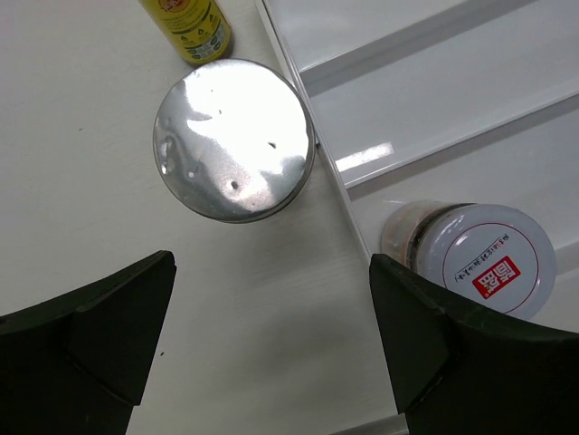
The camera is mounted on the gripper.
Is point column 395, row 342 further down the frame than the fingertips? Yes
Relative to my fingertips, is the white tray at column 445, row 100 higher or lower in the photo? Higher
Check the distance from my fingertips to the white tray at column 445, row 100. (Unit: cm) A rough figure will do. 19 cm
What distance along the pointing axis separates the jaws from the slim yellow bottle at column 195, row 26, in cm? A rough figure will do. 14 cm
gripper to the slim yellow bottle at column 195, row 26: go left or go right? Left
